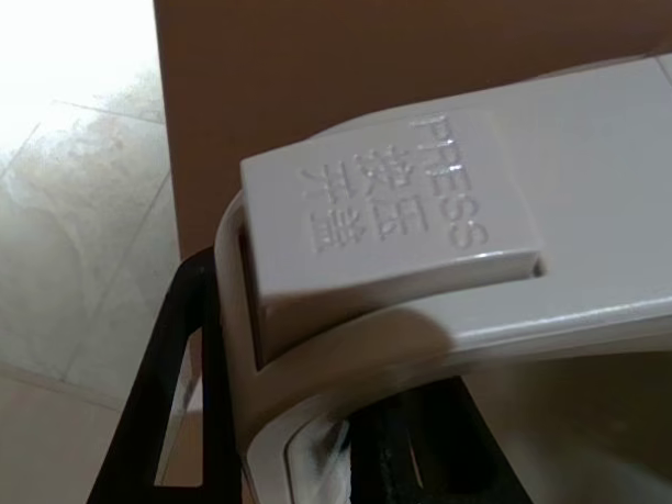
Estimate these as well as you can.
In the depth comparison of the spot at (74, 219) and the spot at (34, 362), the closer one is the spot at (34, 362).
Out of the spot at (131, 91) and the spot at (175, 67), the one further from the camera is the spot at (131, 91).
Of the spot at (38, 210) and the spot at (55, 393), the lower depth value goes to the spot at (55, 393).
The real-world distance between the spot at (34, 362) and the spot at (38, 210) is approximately 14 inches.
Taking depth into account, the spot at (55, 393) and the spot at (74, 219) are 15 inches apart.
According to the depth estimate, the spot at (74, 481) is 39 inches from the camera.
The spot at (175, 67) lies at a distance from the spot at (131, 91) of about 42 inches.
